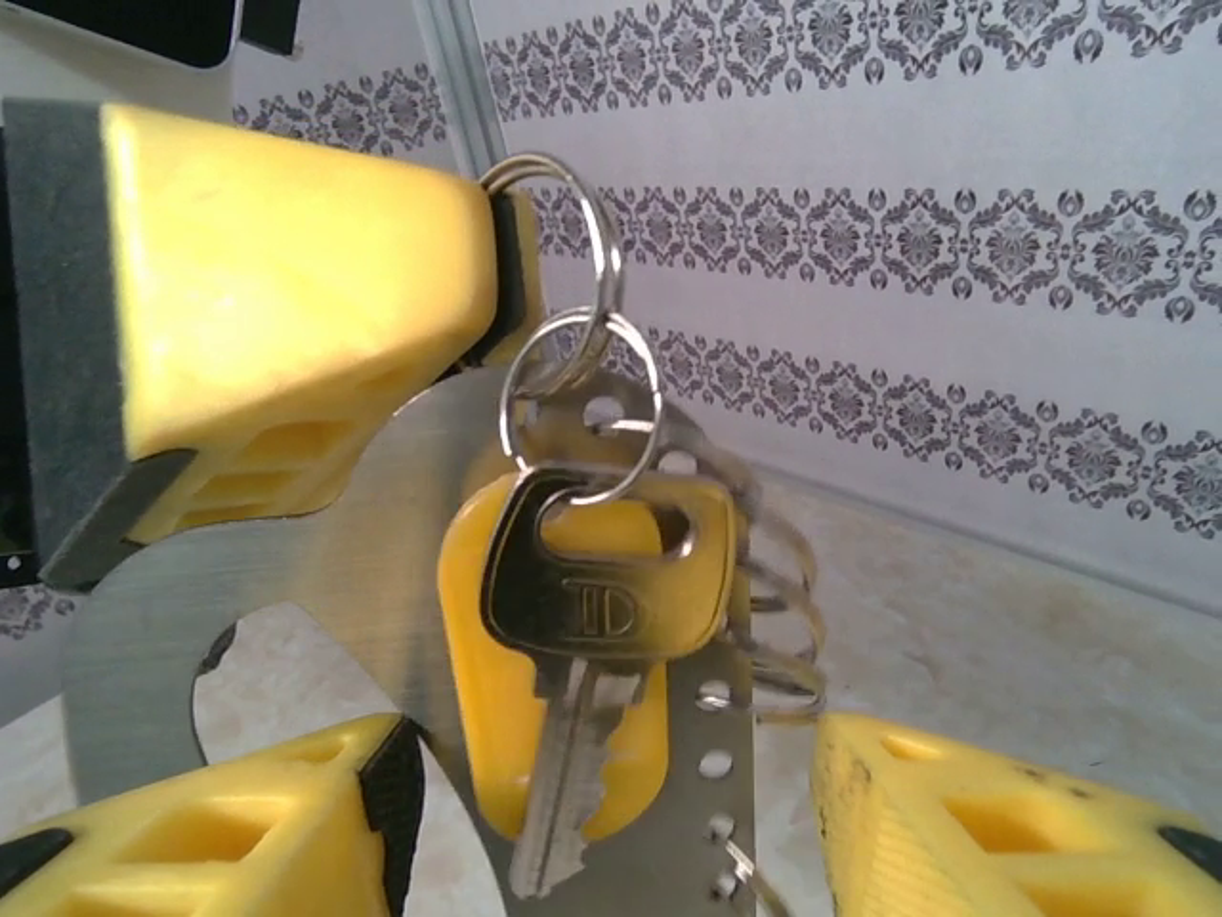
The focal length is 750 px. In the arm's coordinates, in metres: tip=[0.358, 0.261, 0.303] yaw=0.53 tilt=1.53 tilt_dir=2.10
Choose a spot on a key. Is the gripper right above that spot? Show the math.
Key: at (610, 583)
Where the gripper would land: (616, 750)
Error right in the image ≈ 0.005 m
Error up in the image ≈ -0.002 m
Image right, in the arm's axes = (cos(yaw), sin(yaw)) = (cos(0.53), sin(0.53)) = (0.863, 0.506)
Image up, in the arm's axes = (-sin(yaw), cos(yaw)) = (-0.506, 0.863)
Move = error right × image right + error up × image up = 0.005 × (0.863, 0.506) + (-0.002) × (-0.506, 0.863) = (0.005, 0.001) m
Target = tip + move = (0.358, 0.261) + (0.005, 0.001) = (0.363, 0.262) m
Length of the move = √(0.005² + 0.001²) = 0.005 m
Lined up (within 0.02 m)? 0.005 < 0.02, so yes
